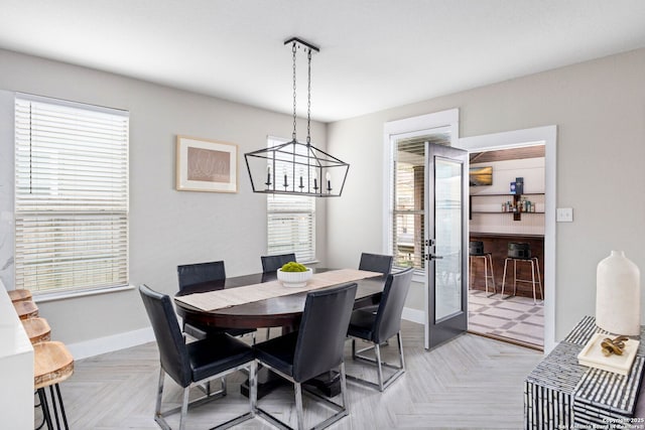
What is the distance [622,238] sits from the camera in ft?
10.1

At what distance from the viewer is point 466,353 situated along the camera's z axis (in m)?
3.50

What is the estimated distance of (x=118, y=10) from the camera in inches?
93.9

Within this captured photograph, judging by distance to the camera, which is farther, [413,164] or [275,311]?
[413,164]

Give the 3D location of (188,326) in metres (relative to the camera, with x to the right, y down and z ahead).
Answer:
(-1.13, 0.95, 3.14)

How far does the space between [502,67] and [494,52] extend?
400mm

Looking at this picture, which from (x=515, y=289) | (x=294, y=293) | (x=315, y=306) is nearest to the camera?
(x=315, y=306)

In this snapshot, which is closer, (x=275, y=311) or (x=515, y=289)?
(x=275, y=311)

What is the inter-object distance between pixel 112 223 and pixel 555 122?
426 centimetres

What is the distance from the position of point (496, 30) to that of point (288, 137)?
9.71 ft

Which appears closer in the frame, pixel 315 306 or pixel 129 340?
pixel 315 306

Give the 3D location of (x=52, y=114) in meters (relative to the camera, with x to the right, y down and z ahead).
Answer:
(-2.34, -0.88, 3.22)

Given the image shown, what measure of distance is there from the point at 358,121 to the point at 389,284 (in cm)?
302

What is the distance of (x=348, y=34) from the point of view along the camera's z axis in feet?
8.97

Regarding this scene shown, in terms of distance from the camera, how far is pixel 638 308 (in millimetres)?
1450

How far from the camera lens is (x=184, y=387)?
6.89 feet

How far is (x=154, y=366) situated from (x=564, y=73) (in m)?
4.48

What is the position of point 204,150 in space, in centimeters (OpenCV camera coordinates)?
(-133, -72, 416)

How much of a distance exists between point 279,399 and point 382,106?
11.5 feet

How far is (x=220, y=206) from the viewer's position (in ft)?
14.2

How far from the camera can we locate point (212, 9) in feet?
7.82

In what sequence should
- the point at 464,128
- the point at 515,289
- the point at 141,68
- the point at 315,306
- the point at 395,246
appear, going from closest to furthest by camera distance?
the point at 315,306, the point at 141,68, the point at 464,128, the point at 395,246, the point at 515,289

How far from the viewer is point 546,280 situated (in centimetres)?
349
